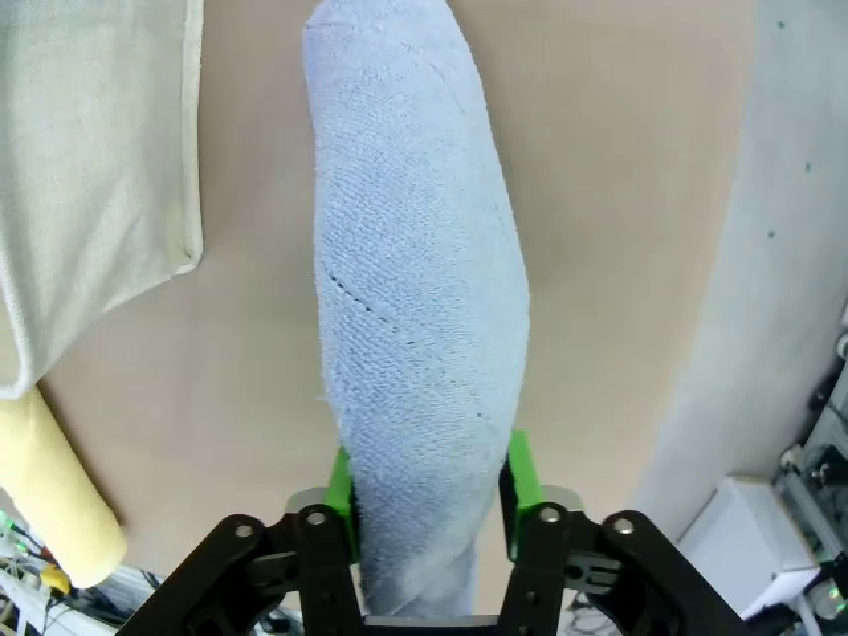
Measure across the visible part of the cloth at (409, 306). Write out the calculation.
Real span ~ 5.7 cm
Edges: (320, 313), (527, 297)
Span in pixels = sqrt((527 - 320)**2 + (313 - 297)**2) = 208 px
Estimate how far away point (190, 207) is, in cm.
23.3
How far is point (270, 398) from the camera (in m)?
0.301
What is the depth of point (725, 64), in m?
0.195
